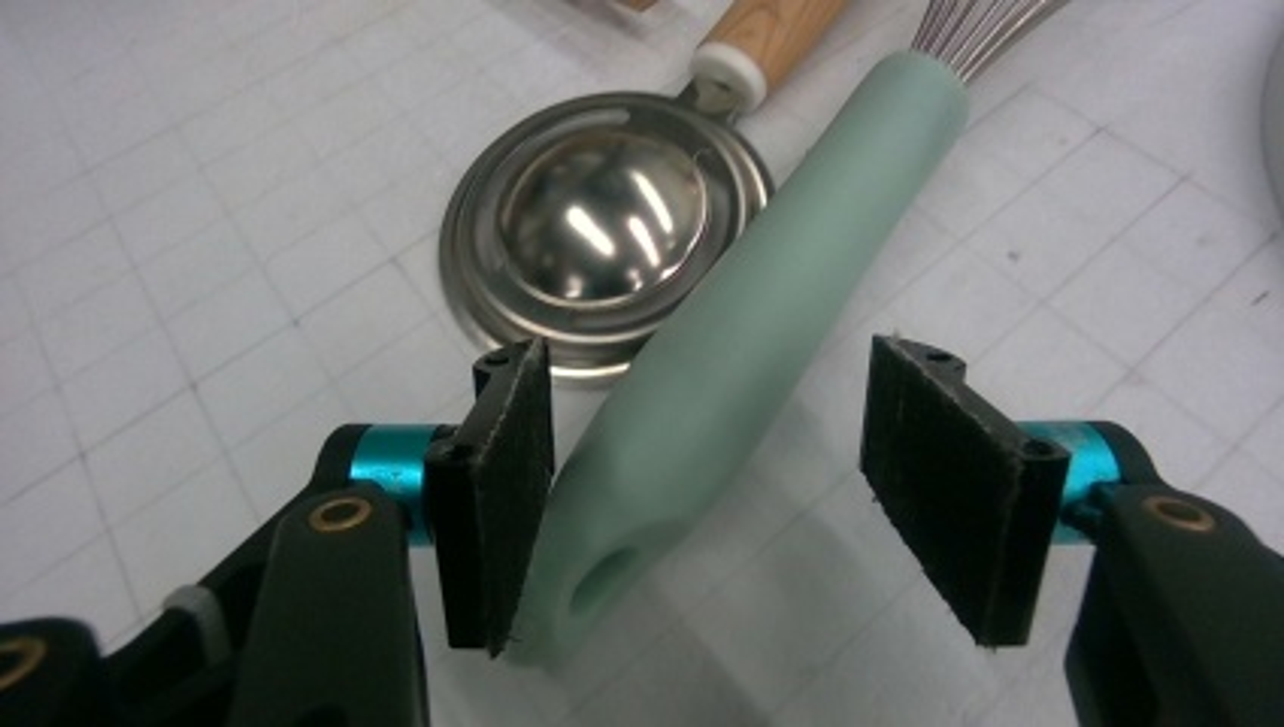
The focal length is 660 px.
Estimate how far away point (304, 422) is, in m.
0.130
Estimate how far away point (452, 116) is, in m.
0.166
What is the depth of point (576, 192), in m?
0.141
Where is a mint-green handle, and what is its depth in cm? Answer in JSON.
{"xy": [743, 346], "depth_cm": 10.8}
